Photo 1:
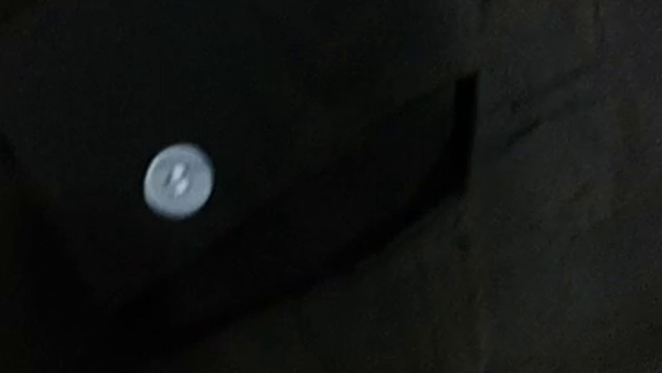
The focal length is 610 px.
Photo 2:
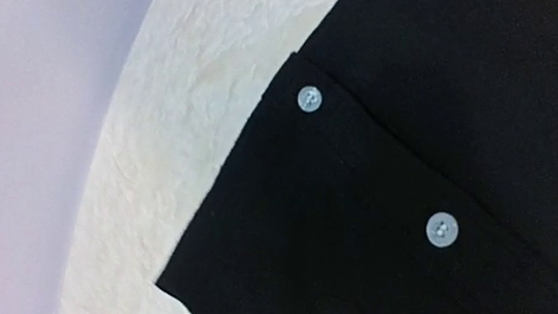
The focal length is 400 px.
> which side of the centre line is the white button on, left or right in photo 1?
Left
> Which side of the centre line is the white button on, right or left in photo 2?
Right
